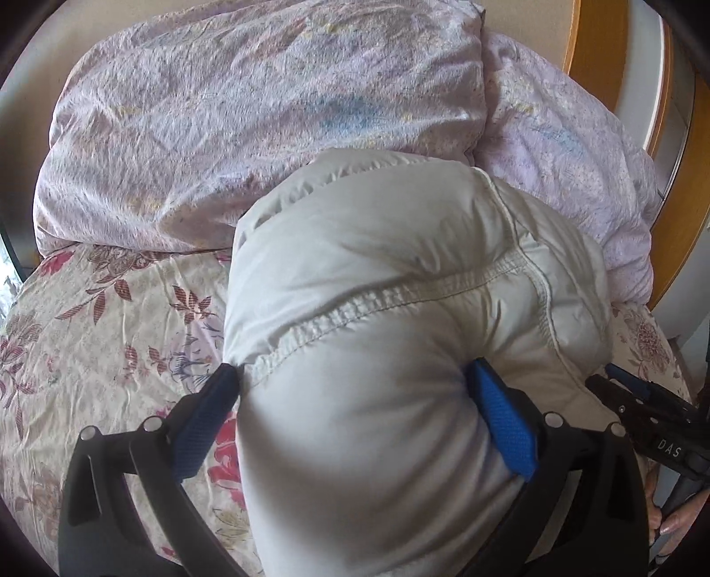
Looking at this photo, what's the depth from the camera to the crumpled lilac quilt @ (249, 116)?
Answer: 19.8 cm
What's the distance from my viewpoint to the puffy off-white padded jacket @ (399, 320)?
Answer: 9.8 cm
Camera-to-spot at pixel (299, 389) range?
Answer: 8.9 cm
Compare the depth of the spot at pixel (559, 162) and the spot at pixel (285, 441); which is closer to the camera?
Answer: the spot at pixel (285, 441)
